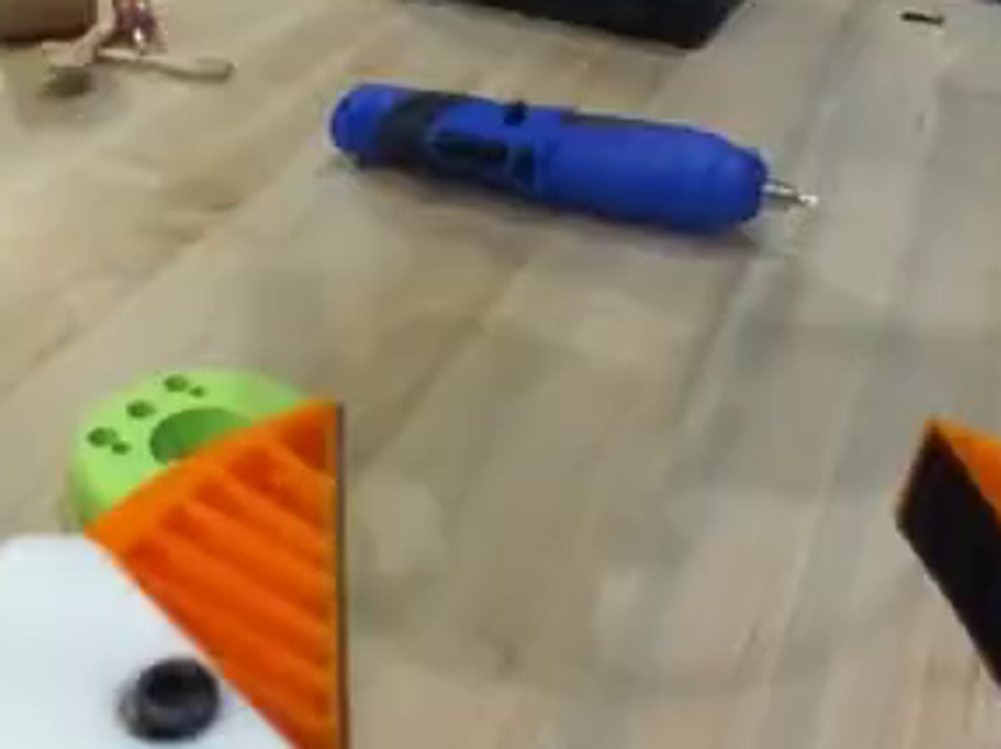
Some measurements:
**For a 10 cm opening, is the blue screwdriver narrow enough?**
yes

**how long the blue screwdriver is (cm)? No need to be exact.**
23

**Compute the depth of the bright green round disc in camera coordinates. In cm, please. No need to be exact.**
44

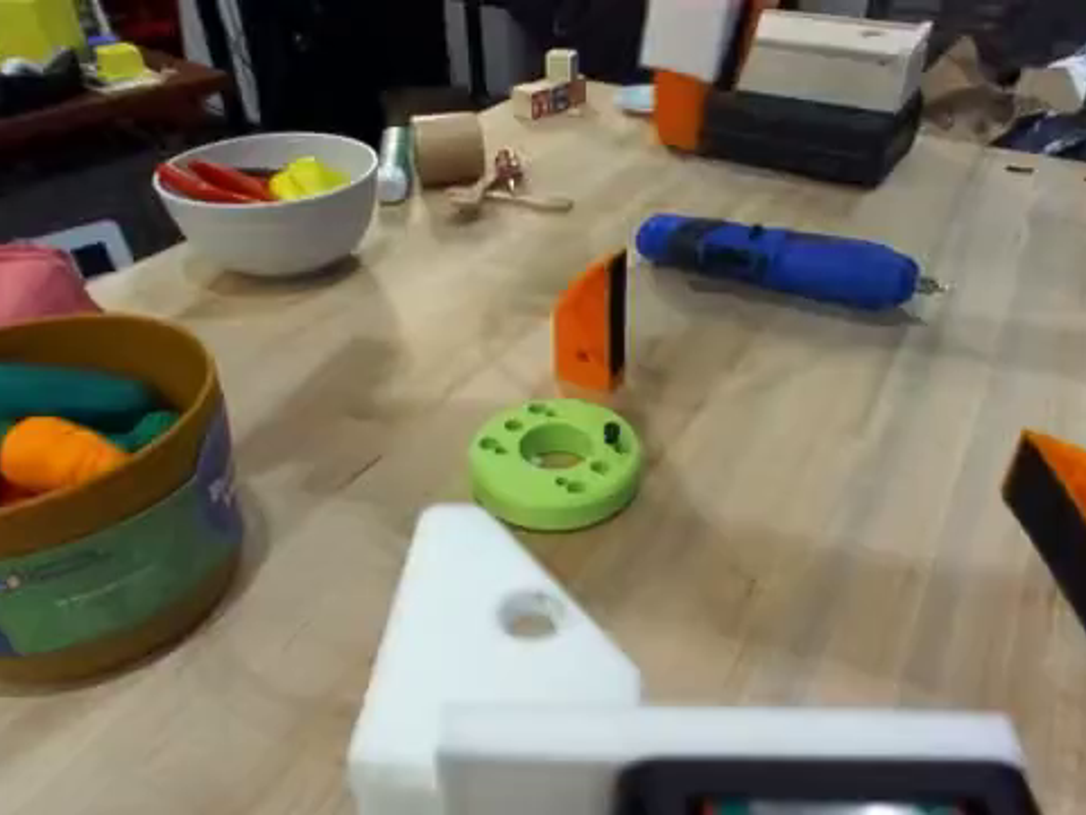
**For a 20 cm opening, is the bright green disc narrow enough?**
yes

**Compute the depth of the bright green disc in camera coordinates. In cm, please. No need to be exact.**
44

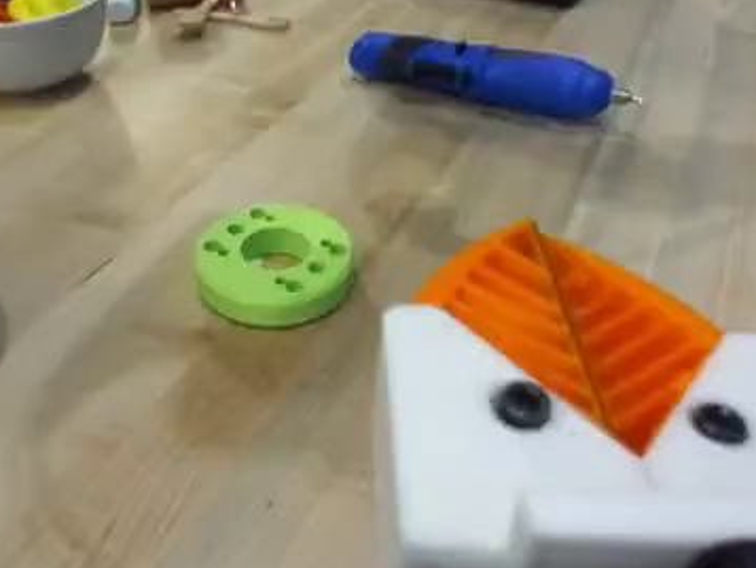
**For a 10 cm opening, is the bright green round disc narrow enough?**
yes

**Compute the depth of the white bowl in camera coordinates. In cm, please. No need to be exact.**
56

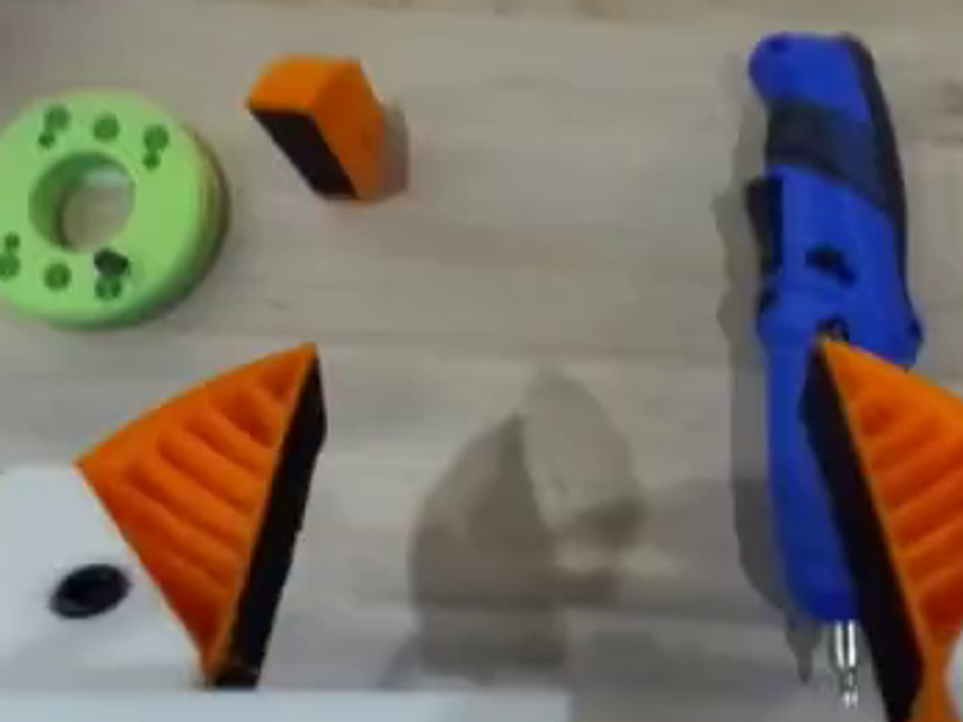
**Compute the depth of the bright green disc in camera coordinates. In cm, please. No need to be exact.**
37

